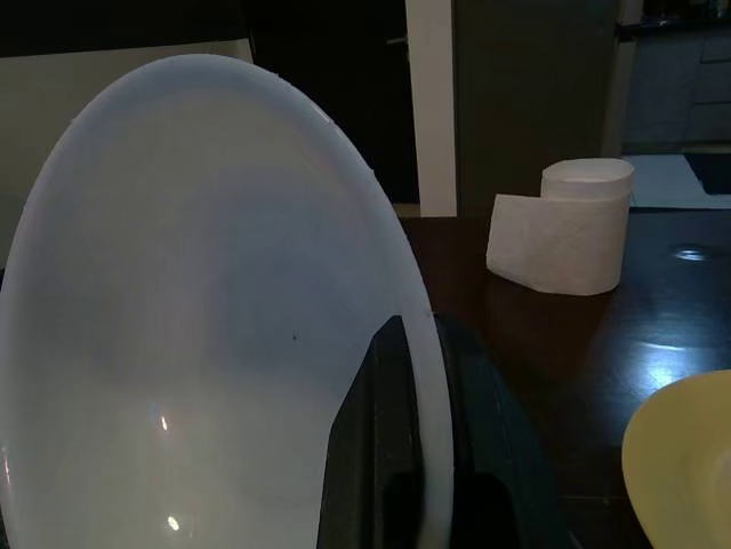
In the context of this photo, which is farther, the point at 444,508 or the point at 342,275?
the point at 342,275

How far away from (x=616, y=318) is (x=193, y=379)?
346 mm

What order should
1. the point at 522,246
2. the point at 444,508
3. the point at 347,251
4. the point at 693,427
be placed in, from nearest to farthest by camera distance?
the point at 444,508, the point at 347,251, the point at 693,427, the point at 522,246

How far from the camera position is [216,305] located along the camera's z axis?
0.465 feet

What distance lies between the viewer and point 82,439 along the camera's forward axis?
0.138m

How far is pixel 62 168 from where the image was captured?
4.58 inches

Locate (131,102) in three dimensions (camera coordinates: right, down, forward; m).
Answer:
(-0.051, -0.036, 0.100)

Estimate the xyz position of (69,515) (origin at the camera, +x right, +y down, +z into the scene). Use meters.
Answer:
(-0.085, 0.070, 0.130)

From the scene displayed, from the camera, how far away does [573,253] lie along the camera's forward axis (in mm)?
385

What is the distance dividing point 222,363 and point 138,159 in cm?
6.4

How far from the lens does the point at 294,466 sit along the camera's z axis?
4.96 inches

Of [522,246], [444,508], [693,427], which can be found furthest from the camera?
[522,246]

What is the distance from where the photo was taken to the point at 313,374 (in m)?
0.124

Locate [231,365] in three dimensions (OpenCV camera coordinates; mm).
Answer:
(-41, 30, 141)

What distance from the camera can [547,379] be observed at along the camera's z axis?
0.325 m

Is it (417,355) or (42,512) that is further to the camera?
(42,512)

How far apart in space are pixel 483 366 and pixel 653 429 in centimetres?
23.8

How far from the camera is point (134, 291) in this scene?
0.141 meters

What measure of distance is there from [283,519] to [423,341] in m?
0.084

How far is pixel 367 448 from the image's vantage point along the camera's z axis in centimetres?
6.4

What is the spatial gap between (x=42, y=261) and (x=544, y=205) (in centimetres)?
35.5

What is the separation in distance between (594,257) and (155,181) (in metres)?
0.360

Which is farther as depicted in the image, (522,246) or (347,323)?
(522,246)
